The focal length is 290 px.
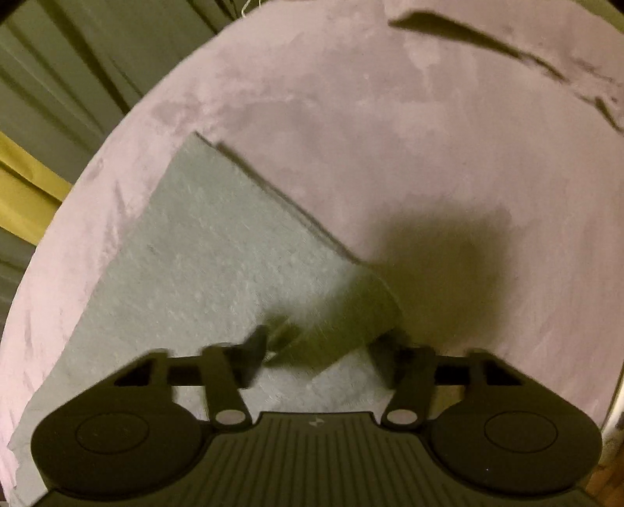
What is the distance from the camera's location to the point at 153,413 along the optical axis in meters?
0.05

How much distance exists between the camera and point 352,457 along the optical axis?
4.7 centimetres

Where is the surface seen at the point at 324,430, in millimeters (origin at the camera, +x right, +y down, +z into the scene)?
(2, 34, 55)

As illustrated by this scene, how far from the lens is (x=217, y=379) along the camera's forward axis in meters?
0.07

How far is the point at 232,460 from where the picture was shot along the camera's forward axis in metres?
0.04

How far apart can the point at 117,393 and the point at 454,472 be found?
78 millimetres

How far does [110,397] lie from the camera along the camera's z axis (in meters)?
0.06

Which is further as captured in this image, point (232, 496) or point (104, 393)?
point (104, 393)

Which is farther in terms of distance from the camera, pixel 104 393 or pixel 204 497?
pixel 104 393

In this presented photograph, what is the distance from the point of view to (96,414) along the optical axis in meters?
0.05

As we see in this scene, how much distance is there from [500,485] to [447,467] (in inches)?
0.45

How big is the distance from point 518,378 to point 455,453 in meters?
0.04

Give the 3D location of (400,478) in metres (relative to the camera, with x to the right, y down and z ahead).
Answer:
(0.015, 0.037, 0.040)

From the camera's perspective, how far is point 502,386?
0.06 meters

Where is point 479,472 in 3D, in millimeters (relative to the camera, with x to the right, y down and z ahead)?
(29, 37, 37)

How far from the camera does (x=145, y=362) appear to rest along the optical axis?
7.9 cm

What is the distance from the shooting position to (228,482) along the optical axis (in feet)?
0.13

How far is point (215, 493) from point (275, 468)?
0.01 m

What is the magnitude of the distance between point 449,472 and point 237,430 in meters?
0.04

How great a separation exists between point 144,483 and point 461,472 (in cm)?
5.6
